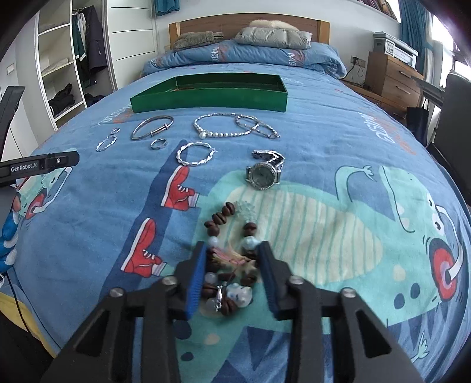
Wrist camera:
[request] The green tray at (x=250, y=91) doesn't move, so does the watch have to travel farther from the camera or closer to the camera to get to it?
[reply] farther
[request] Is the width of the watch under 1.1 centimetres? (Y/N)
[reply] N
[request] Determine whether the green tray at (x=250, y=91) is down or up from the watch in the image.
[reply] up
